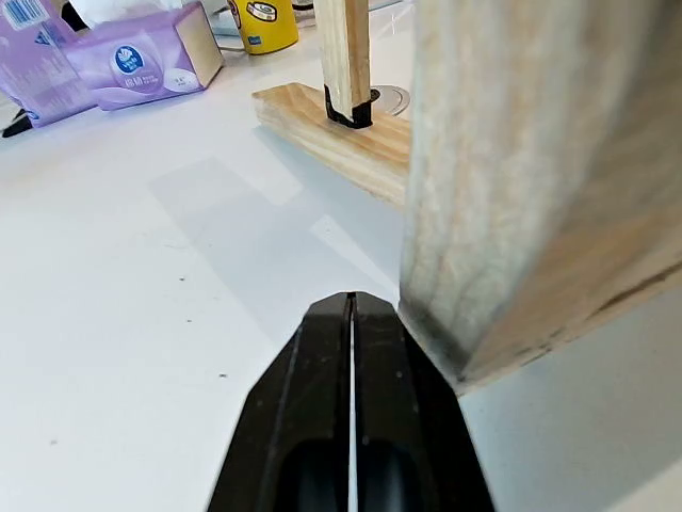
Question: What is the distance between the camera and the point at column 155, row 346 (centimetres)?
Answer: Approximately 12.6cm

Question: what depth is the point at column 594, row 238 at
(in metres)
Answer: Approximately 0.063m

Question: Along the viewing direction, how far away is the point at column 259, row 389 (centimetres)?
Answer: Approximately 6.4cm

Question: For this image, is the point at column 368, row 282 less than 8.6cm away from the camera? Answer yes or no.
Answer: No

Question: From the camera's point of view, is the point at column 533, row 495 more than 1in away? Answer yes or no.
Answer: Yes

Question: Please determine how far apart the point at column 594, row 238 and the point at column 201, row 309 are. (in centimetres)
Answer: Approximately 13.1cm

